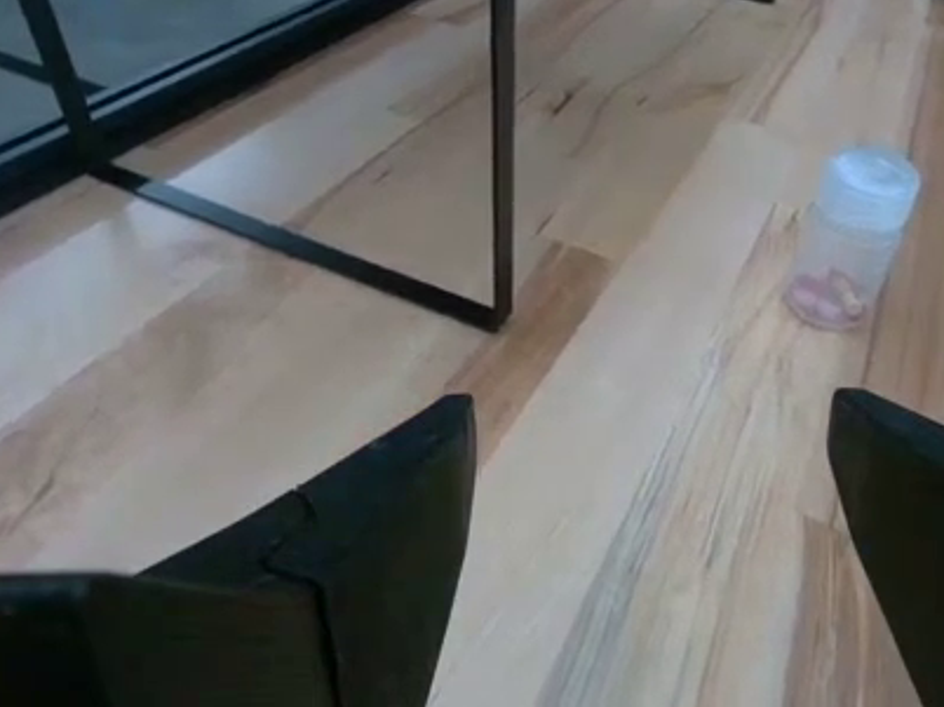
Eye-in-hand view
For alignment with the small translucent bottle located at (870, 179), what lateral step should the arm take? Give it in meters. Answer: 0.087 m to the right
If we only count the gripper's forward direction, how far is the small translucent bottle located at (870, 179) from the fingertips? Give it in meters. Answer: around 0.160 m
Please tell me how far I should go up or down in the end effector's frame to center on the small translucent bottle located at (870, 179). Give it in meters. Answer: 0.004 m up
